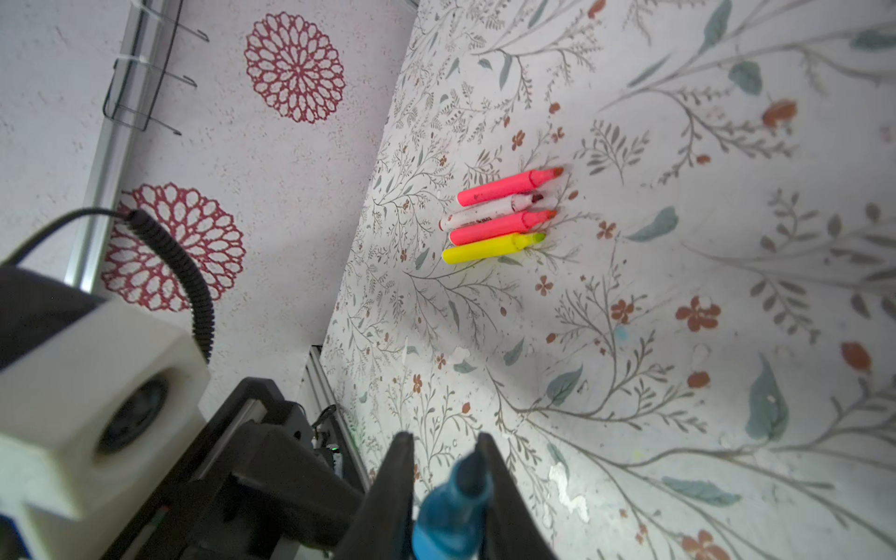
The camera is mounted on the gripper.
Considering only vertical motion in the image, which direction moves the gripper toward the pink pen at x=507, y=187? Up.
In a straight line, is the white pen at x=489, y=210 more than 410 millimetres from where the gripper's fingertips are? No.
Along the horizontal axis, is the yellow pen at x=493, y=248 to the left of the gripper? No.
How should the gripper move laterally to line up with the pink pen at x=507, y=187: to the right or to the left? Right.
